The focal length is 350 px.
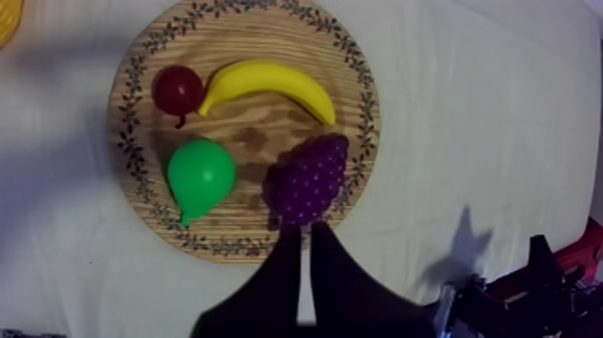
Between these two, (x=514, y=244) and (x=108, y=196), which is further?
(x=514, y=244)

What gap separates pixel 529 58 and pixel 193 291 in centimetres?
76.3

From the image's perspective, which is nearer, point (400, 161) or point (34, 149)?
point (34, 149)

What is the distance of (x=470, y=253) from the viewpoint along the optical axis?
0.56m

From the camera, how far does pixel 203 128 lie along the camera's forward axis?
0.39 metres

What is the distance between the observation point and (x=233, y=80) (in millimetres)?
362

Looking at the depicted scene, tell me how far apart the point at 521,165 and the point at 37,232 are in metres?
0.81

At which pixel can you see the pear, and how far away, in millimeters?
[202,175], 347 millimeters

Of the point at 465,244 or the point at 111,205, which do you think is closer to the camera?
the point at 111,205

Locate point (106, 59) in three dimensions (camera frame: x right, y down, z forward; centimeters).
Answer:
(-22.1, -12.6, 33.4)

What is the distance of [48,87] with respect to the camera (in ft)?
1.02

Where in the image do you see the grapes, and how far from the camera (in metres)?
(310, 180), 0.401 metres

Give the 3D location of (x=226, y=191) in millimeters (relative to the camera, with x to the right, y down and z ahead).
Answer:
(-79, 21, 363)

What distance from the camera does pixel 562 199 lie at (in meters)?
0.69

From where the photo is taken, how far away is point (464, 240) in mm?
549

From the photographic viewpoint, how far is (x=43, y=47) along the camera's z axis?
30.0 centimetres

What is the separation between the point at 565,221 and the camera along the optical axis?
0.71m

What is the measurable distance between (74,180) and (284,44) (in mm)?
297

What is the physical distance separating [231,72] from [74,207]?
23.9 centimetres
